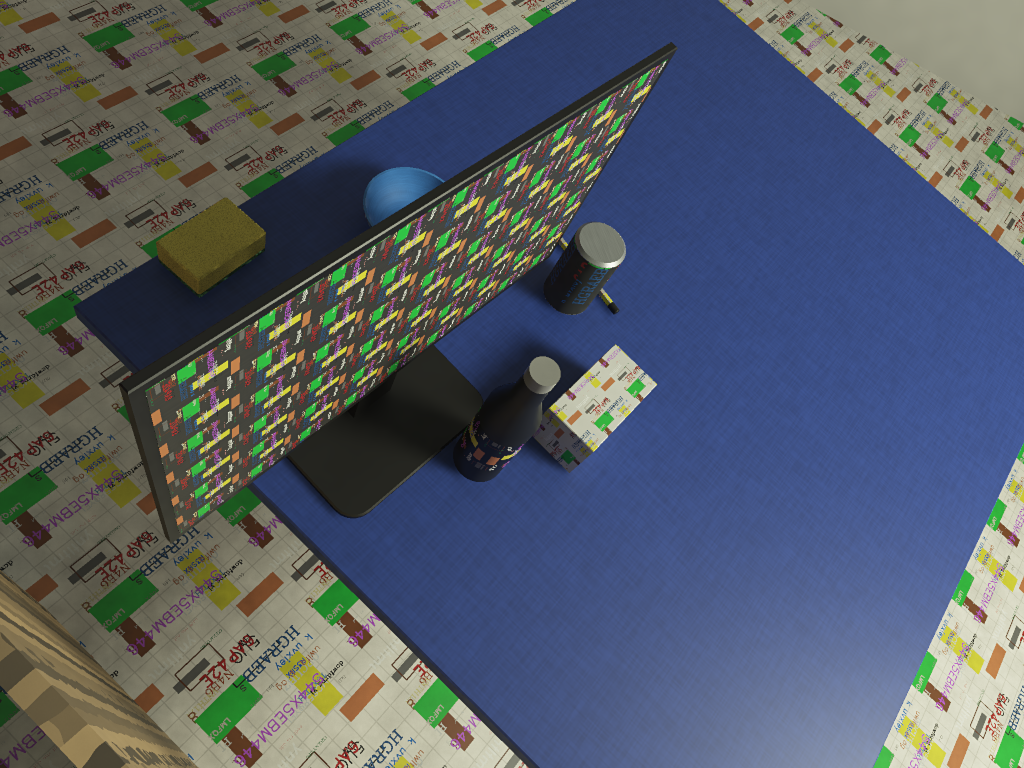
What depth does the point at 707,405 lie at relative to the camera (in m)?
1.046

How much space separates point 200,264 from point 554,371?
0.426 metres

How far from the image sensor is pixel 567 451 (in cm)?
91.5

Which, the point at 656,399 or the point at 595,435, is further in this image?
the point at 656,399

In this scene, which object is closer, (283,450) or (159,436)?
(159,436)

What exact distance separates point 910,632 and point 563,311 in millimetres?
594

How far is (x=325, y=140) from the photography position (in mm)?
2196

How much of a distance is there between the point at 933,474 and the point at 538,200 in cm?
75.4

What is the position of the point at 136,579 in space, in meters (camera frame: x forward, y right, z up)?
(1.595, -0.755, -0.393)

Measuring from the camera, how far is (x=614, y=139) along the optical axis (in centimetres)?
74.8

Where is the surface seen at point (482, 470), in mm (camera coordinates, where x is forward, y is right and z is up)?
(869, -32, -95)

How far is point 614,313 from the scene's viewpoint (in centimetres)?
105.7

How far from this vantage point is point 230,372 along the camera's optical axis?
49.2cm

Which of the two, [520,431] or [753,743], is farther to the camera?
[753,743]

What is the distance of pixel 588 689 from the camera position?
2.760 feet

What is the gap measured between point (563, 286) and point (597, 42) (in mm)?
530

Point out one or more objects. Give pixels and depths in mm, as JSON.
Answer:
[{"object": "sponge", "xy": [211, 246], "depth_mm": 883}, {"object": "can", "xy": [584, 268], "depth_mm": 947}]

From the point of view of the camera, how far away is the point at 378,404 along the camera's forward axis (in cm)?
89.5
